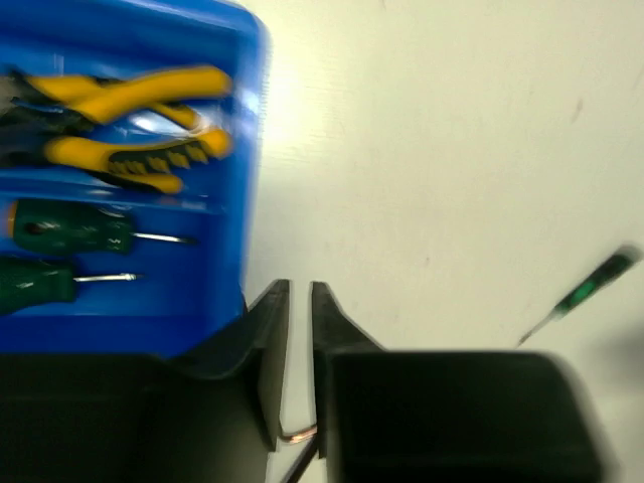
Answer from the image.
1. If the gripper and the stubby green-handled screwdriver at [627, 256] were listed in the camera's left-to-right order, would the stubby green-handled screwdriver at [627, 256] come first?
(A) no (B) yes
A
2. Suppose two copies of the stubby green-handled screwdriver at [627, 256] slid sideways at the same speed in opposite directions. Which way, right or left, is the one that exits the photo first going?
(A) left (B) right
B
